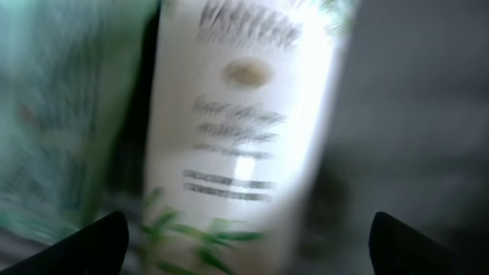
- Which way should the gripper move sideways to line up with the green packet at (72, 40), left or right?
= left
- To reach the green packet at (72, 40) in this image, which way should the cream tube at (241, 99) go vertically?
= up
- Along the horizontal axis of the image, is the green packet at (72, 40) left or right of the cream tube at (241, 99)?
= left
